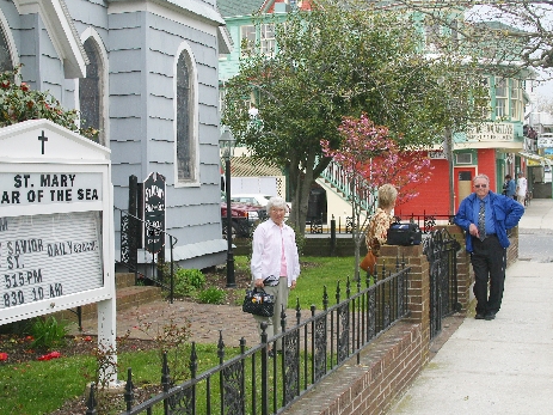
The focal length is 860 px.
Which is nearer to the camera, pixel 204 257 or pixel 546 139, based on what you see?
pixel 204 257

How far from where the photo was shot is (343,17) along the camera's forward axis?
62.3 ft

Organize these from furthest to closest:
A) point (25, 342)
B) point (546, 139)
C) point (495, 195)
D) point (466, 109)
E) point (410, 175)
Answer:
point (546, 139) > point (466, 109) > point (410, 175) > point (495, 195) > point (25, 342)

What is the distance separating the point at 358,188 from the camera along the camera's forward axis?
18.1m

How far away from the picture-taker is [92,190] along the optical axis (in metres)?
6.10

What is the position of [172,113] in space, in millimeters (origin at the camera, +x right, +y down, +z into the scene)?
(-1694, -1539, 13997)

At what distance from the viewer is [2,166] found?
5154mm

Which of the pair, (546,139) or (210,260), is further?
(546,139)

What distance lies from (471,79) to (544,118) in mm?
47042

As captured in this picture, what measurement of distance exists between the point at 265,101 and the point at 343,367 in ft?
45.7

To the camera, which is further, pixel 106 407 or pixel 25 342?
pixel 25 342

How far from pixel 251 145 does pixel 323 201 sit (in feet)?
60.4

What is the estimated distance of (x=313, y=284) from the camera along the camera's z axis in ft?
49.5

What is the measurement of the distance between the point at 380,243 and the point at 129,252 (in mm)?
4640

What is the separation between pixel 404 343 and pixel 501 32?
433cm

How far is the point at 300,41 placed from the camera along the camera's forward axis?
19.7 meters

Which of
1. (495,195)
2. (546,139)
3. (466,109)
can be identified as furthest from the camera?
(546,139)

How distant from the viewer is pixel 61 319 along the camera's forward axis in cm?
961

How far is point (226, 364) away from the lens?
4387 millimetres

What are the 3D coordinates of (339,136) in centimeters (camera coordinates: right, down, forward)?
(135, -151, 1842)

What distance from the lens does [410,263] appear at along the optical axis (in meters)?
8.63

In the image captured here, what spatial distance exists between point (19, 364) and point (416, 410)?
3.55m

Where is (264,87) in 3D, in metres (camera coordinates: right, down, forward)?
(-0.29, -2.86, 20.55)
